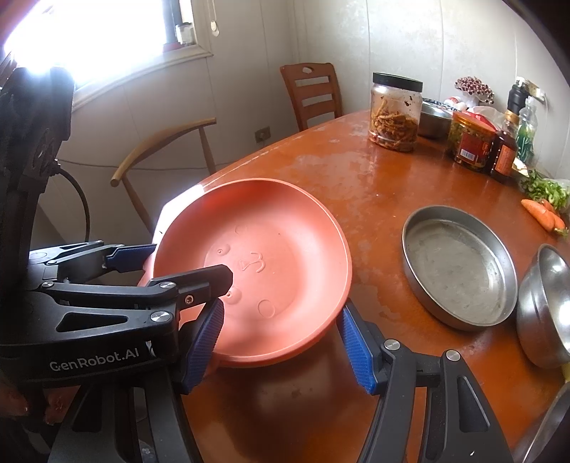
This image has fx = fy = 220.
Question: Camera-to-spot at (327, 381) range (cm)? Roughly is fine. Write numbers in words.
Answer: Twelve centimetres.

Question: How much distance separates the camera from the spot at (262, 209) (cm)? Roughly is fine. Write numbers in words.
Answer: Eighteen centimetres.

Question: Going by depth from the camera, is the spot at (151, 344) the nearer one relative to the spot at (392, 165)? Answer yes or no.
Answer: Yes.

